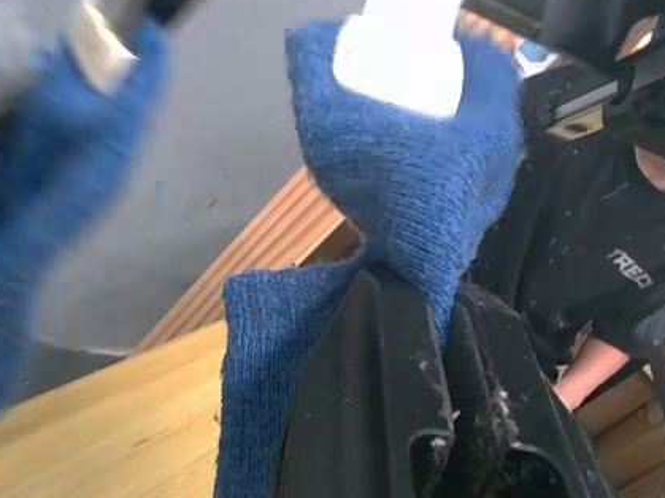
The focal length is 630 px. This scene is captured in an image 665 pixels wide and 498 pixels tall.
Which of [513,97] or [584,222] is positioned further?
[584,222]

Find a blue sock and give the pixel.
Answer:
(2, 241)

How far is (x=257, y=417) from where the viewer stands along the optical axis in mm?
95

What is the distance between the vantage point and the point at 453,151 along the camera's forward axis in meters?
0.088

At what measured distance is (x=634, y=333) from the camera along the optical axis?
0.994 metres

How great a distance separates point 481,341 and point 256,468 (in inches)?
1.60

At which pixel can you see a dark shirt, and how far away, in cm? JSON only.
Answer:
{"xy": [613, 259], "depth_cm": 94.7}

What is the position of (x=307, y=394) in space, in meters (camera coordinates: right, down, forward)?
(-0.003, 0.016, 0.069)

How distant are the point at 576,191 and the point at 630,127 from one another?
86.9 cm

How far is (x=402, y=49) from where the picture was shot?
0.306 feet

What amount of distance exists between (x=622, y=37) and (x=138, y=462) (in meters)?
0.299

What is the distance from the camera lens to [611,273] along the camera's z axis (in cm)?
95.5

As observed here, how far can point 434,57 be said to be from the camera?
94 mm

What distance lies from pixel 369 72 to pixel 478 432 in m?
0.054

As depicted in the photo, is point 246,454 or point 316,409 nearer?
point 316,409

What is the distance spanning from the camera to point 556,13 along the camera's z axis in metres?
0.146

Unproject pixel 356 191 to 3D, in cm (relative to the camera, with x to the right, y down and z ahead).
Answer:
(0.3, -0.8, 9.1)

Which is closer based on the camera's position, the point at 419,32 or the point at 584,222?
the point at 419,32

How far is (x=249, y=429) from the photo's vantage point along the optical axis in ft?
0.312
